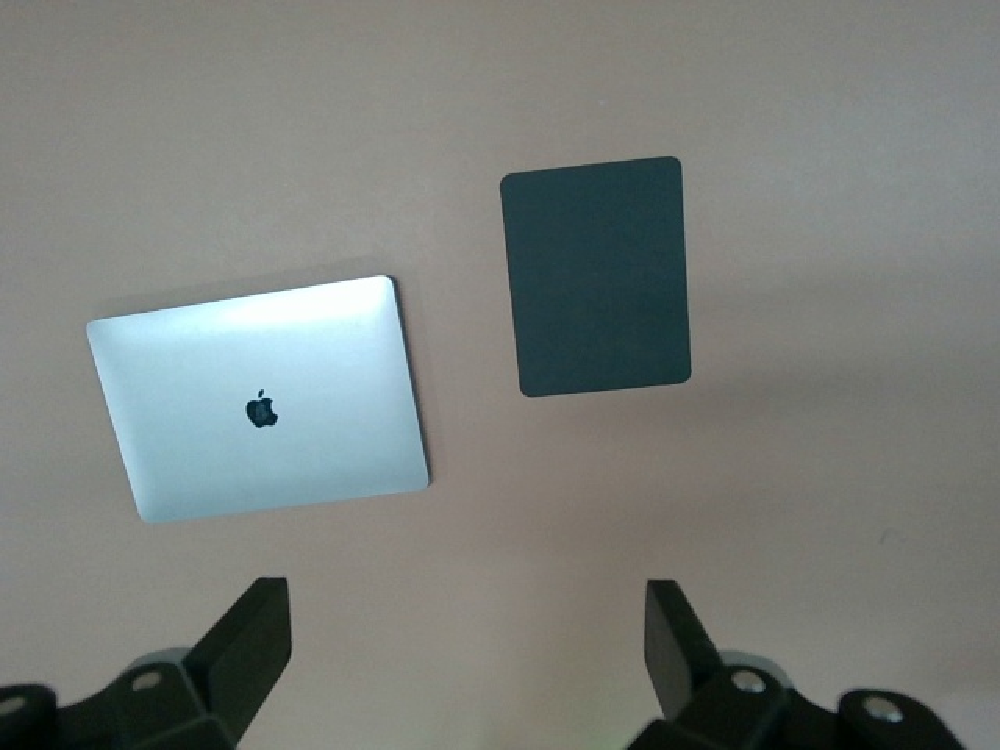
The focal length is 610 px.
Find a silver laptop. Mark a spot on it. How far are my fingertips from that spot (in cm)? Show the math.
Where the fingertips would meet: pixel (467, 610), depth ~ 16.4 cm
Silver laptop: pixel (258, 402), depth ~ 58.9 cm
Ahead = object depth - fingertip depth = 58.9 - 16.4 = 42.5 cm
Right of the fingertips ~ -23.0 cm
Down from the fingertips ~ -4.2 cm
Distance = sqrt(ahead**2 + right**2 + down**2) = sqrt(42.5**2 + (-23.0)**2 + (-4.2)**2) = 48.5 cm
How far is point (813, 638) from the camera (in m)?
0.635
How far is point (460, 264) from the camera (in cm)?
56.7
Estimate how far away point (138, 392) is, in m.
0.592
